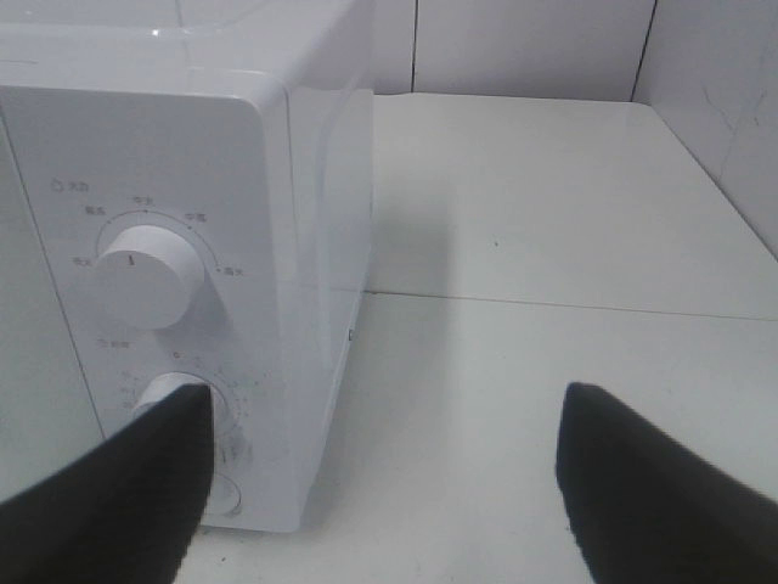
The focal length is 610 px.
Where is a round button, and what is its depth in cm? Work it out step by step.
Pixel: (150, 273)
Edges: (120, 317), (176, 233)
Size in pixels = √((176 - 120)² + (317 - 233)²) = 101 px
Physical size ≈ 3.9 cm
Depth = focal length × physical size / size in pixels = 610 × 3.9 / 101 = 23.6 cm
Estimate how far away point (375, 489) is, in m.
0.37
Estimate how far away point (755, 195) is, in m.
0.66
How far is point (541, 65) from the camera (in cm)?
100.7
